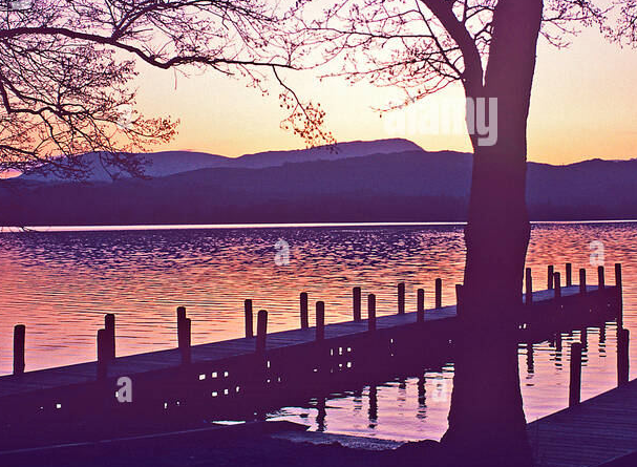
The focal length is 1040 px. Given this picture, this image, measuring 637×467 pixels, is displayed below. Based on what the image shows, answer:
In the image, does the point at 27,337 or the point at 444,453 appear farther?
the point at 27,337

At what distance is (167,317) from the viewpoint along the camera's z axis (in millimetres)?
54708

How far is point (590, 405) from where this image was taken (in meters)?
19.7

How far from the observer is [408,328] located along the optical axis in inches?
1444

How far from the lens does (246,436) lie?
2030 centimetres

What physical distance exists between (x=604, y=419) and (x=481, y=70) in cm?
838

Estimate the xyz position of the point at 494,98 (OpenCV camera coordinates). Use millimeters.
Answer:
(1902, -1460, 11072)

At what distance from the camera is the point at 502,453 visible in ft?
37.8

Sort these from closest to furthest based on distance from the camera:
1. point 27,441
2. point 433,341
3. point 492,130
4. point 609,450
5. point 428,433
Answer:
1. point 492,130
2. point 609,450
3. point 27,441
4. point 428,433
5. point 433,341

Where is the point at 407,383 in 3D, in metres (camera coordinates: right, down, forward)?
(2.94, 4.87, 34.18)

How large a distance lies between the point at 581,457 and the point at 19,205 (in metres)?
9.33

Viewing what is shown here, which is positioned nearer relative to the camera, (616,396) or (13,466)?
(13,466)

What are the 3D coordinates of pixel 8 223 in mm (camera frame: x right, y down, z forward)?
(-5142, -202, 18254)

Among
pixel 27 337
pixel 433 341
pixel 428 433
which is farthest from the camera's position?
pixel 27 337

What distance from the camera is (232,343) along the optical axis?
3126cm

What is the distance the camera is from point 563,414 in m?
18.9

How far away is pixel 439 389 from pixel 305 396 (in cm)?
477

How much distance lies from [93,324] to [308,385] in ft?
80.2

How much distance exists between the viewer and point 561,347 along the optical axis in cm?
4343

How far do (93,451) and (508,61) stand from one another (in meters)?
10.0

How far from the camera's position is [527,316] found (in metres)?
42.8

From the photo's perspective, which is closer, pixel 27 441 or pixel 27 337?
pixel 27 441

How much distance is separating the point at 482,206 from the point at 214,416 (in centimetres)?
1658
